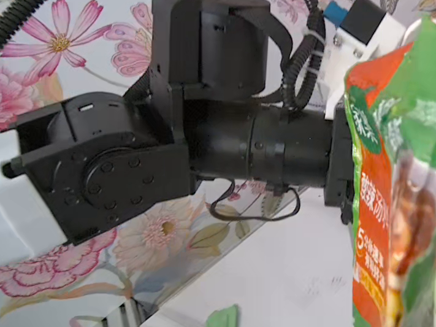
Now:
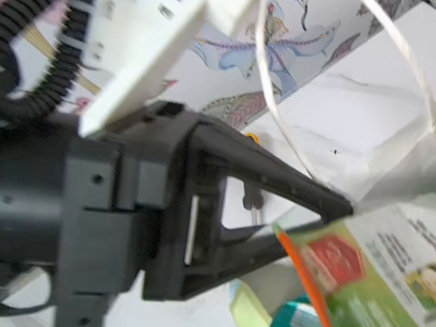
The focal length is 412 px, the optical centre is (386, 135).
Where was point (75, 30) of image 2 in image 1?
[314, 65]
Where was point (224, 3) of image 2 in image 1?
[386, 47]
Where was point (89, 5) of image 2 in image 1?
[321, 53]
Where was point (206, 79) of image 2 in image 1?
hidden
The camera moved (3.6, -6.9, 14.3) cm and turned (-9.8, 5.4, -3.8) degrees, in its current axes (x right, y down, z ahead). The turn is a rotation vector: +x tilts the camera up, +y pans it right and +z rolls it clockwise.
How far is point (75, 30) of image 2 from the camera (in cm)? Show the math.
In image 1: (314, 65)
Lens distortion: small, but non-square pixels can throw off triangulation
Depth by eye ~ 15.4 cm
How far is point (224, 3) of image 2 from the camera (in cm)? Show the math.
In image 1: (386, 47)
Lens distortion: small, but non-square pixels can throw off triangulation
Depth by eye ~ 15.5 cm
